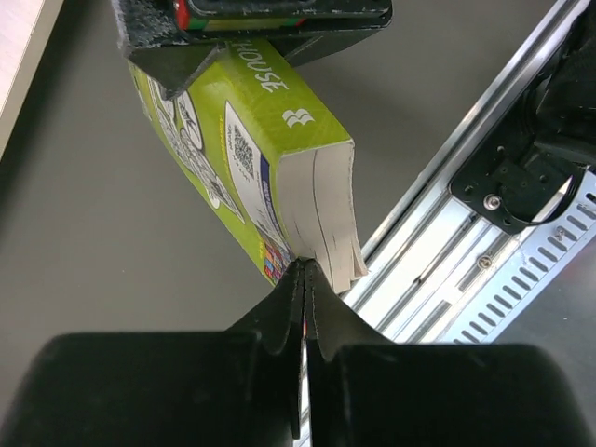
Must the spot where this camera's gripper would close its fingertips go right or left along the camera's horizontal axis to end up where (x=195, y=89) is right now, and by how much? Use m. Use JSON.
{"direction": "left", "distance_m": 0.041}

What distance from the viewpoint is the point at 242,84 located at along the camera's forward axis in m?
0.111

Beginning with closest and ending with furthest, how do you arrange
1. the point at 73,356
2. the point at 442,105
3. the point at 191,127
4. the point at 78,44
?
the point at 73,356 → the point at 191,127 → the point at 442,105 → the point at 78,44

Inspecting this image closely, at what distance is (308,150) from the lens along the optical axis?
0.107 m

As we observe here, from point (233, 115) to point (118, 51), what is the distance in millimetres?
301

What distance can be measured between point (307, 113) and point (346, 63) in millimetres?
225

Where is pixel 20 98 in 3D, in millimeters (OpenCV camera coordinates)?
(-242, -108, 307)

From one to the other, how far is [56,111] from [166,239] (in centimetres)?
17.1

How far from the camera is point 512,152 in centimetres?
28.8

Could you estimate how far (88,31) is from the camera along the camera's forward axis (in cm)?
34.2

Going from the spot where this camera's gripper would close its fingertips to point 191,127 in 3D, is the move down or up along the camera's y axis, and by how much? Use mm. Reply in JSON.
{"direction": "up", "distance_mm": 62}

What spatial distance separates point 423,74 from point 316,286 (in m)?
0.253

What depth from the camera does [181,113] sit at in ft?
0.535

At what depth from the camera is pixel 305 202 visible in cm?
12.0

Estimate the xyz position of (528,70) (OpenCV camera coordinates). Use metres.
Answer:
(0.177, -0.121, 0.282)

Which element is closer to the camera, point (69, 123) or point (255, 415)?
point (255, 415)

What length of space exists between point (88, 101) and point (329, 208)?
0.340m

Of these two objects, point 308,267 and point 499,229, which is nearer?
point 308,267

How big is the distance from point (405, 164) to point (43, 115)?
362mm

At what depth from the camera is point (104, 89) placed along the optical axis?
351 millimetres

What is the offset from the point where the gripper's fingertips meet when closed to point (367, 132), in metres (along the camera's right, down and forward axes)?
(0.055, -0.098, 0.166)

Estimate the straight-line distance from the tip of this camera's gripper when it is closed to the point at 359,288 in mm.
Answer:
203

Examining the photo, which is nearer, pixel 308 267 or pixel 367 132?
pixel 308 267

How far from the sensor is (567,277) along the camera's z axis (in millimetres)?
302

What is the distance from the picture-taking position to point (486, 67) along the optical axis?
0.949 ft

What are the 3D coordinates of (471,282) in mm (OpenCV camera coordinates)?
(149, 51, 318)

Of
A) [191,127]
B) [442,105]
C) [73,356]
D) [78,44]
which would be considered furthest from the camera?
[78,44]
